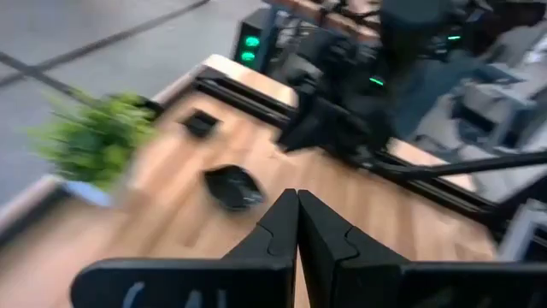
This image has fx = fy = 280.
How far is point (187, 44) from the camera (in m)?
2.533
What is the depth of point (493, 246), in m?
0.577
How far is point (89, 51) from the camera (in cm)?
201.6
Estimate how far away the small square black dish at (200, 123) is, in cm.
57.1
